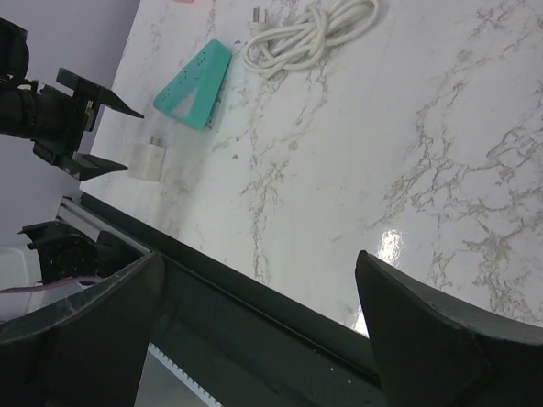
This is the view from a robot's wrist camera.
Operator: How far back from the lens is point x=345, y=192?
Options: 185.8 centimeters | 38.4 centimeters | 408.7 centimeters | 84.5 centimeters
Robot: 38.4 centimeters
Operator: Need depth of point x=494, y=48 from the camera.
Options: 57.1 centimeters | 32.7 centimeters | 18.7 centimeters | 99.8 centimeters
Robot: 32.7 centimeters
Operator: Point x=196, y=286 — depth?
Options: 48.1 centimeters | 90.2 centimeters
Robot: 48.1 centimeters
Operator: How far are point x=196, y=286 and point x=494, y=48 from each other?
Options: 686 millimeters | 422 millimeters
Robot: 422 millimeters
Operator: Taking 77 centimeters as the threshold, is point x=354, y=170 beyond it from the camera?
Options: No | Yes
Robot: No
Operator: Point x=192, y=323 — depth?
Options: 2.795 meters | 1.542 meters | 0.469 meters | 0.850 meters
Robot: 0.469 meters
